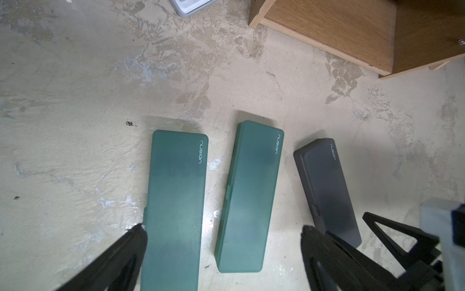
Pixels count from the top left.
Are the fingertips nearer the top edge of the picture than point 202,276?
yep

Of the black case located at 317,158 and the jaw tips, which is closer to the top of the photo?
the black case located at 317,158

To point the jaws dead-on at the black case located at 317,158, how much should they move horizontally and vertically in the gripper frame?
5.8 in right; 2.1 in down

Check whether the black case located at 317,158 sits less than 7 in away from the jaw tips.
nope

